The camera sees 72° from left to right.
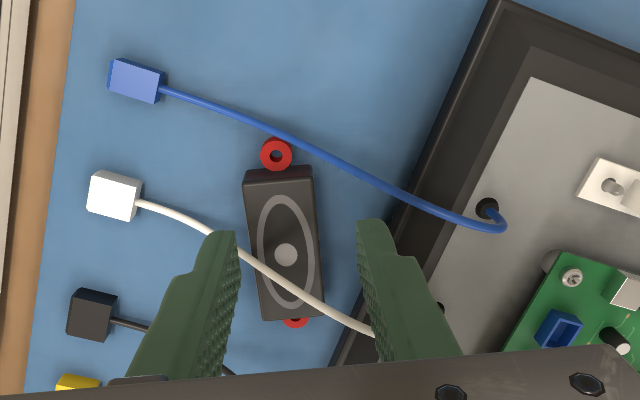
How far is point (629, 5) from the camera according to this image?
191 millimetres

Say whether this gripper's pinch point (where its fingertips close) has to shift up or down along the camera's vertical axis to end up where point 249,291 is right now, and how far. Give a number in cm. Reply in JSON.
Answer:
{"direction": "down", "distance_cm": 3.1}

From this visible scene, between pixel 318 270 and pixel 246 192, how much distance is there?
51mm

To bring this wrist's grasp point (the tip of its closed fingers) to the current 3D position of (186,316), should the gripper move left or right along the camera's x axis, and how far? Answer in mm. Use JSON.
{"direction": "left", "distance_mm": 25}

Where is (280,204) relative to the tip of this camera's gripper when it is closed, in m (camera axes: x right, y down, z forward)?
(-0.009, -0.016, 0.033)

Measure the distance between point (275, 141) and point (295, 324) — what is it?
9.9 centimetres

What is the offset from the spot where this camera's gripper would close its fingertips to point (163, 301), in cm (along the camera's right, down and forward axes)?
(-3.4, 0.9, -4.4)

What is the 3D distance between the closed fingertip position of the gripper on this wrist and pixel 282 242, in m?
0.04

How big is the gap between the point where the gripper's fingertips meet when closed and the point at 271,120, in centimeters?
6.8

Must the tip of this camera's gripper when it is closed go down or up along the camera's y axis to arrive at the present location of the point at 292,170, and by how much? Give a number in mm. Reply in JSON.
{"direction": "up", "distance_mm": 31}

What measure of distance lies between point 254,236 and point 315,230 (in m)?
0.03

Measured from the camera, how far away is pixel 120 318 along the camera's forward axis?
233 mm

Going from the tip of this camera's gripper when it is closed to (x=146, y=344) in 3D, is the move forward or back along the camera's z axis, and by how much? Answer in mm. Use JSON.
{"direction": "back", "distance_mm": 61}

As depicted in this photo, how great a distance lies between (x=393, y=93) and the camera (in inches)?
7.88

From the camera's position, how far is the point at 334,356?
0.25 m

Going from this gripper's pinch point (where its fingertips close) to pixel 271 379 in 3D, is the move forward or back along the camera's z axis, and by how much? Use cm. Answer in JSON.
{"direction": "back", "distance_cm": 9.0}

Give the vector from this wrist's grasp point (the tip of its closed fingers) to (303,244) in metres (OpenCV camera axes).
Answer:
(0.001, 0.003, 0.041)

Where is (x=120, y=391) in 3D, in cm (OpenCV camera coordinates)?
(-3.2, 3.1, 7.2)

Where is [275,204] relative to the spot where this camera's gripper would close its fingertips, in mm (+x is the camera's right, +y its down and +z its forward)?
(-11, -16, 33)

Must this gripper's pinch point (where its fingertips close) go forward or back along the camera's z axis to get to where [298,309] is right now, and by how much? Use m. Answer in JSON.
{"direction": "forward", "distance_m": 0.055}
